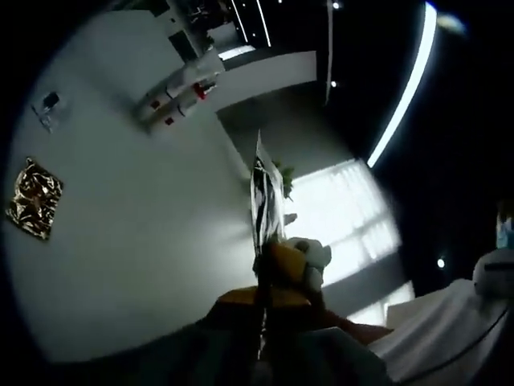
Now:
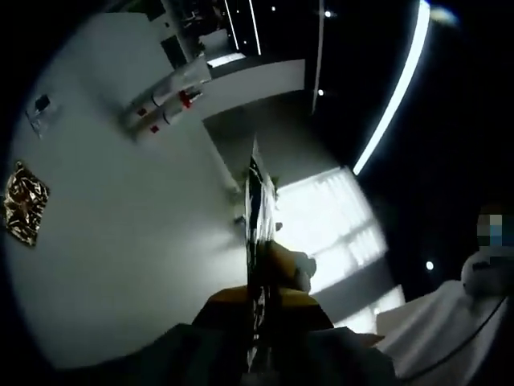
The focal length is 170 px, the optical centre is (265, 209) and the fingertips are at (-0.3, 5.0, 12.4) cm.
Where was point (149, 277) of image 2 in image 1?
[164, 269]
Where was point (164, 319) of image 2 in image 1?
[173, 312]
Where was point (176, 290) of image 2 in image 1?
[190, 282]
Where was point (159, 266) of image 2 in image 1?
[174, 258]
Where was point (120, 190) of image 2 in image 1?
[136, 183]
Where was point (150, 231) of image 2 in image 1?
[165, 223]
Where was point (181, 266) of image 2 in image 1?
[196, 257]
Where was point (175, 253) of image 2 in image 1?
[188, 245]
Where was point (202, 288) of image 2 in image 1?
[217, 279]
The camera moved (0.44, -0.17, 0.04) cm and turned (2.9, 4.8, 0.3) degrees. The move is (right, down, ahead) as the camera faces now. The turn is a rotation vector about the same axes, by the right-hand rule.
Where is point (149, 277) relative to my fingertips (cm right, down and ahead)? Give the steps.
Same point in image 1: (164, 269)
Lens distortion: too large to triangulate
Estimated depth ≈ 18.8 cm
Right of the camera ≈ -16.5 cm
Down from the camera ≈ 9.6 cm
From the fingertips = (right, down, depth) − fingertips = (-16.5, 9.6, 18.8) − (-0.3, 5.0, 12.4) = (-16.2, 4.6, 6.4) cm
Between the fingers? no
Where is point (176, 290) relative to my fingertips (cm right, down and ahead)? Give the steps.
Same point in image 1: (190, 282)
Lens distortion: too large to triangulate
Estimated depth ≈ 23.4 cm
Right of the camera ≈ -14.9 cm
Down from the camera ≈ 13.6 cm
From the fingertips = (right, down, depth) − fingertips = (-14.9, 13.6, 23.4) − (-0.3, 5.0, 12.4) = (-14.6, 8.6, 11.0) cm
Between the fingers? no
